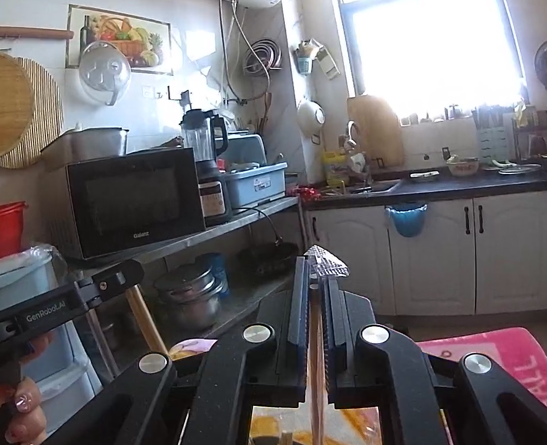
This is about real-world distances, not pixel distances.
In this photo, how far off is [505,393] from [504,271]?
5.088 feet

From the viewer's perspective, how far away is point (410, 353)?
0.07 meters

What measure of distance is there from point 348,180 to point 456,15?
1.30 meters

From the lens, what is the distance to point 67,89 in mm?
1038

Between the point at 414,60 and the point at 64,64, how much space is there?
6.403 feet

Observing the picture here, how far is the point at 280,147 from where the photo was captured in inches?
78.07

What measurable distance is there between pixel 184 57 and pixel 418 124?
1.42 meters

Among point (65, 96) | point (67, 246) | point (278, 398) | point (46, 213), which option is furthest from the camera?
point (65, 96)

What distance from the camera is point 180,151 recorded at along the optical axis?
3.095ft

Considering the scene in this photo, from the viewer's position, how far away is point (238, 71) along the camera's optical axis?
1.83 meters

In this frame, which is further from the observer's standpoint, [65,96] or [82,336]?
[65,96]

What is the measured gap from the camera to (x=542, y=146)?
1.30m

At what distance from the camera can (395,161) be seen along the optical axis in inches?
75.13

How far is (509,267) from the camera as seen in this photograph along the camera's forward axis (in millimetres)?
1213

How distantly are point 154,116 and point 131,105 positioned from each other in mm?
134

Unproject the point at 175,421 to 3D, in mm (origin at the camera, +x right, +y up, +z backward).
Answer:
(-25, -49, -69)

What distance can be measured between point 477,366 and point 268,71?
1993 mm

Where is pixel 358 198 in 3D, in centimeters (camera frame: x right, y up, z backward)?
(40.3, 11.1, -153.7)

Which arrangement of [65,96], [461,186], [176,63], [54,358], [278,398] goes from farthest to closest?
[176,63] > [461,186] > [65,96] > [54,358] > [278,398]

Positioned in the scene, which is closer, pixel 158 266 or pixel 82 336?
pixel 82 336

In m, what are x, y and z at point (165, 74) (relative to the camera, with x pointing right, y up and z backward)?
(-0.542, 0.698, -1.445)

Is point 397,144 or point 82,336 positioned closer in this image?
point 82,336

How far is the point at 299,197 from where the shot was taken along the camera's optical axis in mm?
1667
